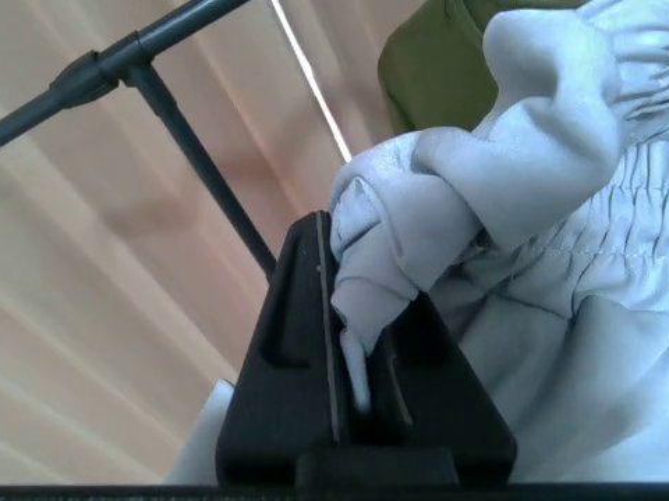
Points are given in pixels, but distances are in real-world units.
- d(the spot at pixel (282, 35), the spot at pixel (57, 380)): 77.6 cm
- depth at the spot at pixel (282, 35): 54.5 cm
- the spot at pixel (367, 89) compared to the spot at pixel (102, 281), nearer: the spot at pixel (367, 89)
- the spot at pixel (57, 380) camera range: 85.0 cm
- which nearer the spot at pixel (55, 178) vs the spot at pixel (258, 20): the spot at pixel (258, 20)
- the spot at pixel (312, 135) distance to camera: 63.5 cm
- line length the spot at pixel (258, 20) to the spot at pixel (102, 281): 48.3 cm
